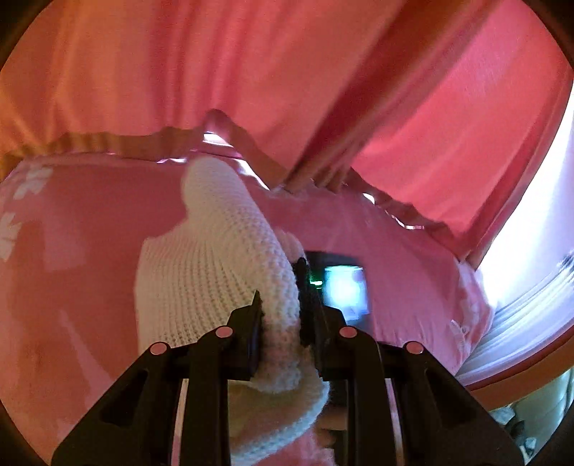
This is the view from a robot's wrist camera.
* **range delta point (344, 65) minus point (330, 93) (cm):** -4.5
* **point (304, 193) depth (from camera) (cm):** 49.2
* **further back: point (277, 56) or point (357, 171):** point (357, 171)
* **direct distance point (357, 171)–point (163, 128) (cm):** 47.3
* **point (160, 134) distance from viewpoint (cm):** 34.1
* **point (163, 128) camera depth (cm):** 33.4
